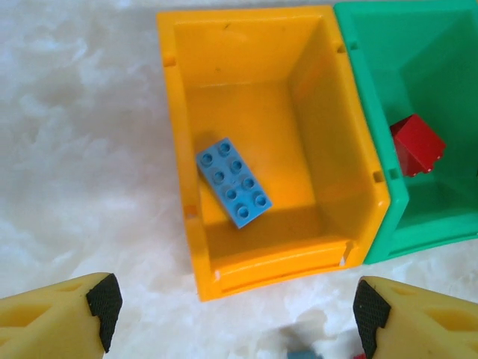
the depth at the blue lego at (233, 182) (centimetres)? 21.9 cm.
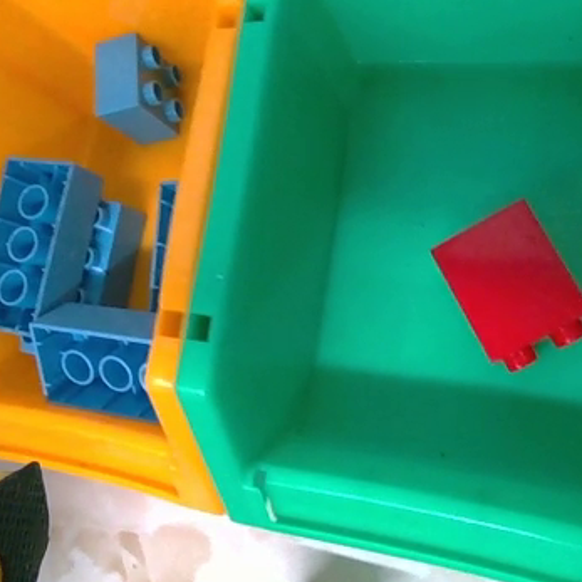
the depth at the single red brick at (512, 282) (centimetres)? 19.1 cm.
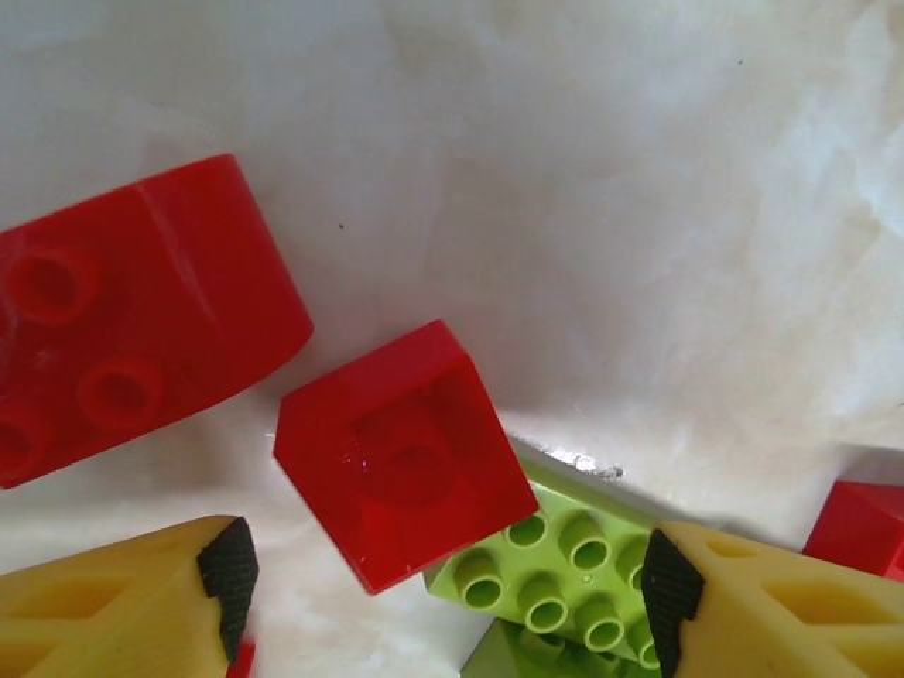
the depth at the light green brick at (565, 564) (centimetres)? 11.6 cm.
